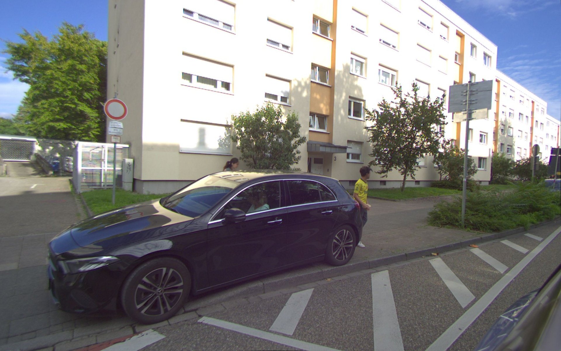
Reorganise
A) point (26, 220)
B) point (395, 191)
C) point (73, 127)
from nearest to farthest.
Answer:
point (26, 220) < point (395, 191) < point (73, 127)

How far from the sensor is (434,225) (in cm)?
798

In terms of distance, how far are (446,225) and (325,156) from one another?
10.6 metres

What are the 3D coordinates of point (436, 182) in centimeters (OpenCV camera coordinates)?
(1344, 80, 2434)

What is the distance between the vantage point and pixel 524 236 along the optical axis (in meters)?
7.47

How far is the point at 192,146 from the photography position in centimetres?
1278

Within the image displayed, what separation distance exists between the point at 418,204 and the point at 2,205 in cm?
1535

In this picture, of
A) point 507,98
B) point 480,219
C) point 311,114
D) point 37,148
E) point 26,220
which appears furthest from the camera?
point 507,98

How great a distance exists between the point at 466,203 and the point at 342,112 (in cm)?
1121

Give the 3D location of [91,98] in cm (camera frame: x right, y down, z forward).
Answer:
(-1396, -532, 2187)

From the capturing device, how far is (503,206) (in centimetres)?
890

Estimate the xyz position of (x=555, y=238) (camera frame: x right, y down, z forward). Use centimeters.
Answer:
(699, 159, 727)

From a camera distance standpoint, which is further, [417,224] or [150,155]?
[150,155]

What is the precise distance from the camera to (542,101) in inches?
2123

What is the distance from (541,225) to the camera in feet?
29.9

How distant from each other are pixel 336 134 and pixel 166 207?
1530cm

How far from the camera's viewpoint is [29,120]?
837 inches

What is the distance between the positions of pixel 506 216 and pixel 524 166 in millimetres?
43293

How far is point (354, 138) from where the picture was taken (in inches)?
743

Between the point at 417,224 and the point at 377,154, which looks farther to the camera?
the point at 377,154

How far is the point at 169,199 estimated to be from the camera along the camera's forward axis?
13.8 ft

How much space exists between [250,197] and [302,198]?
115 centimetres

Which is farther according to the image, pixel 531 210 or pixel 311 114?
pixel 311 114
